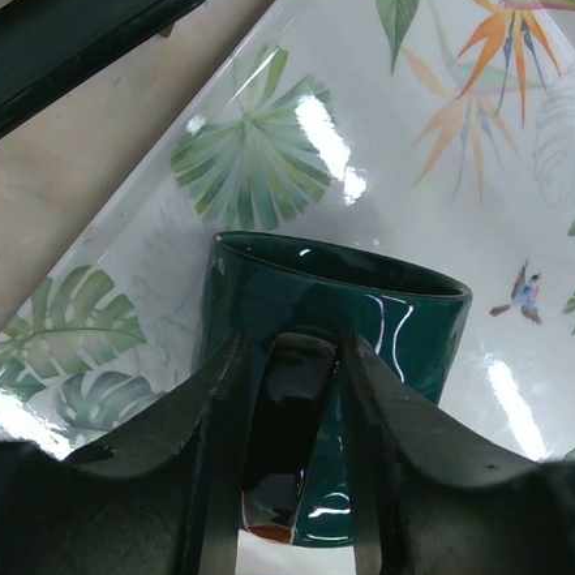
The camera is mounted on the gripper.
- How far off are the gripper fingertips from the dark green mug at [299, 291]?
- 15 millimeters.
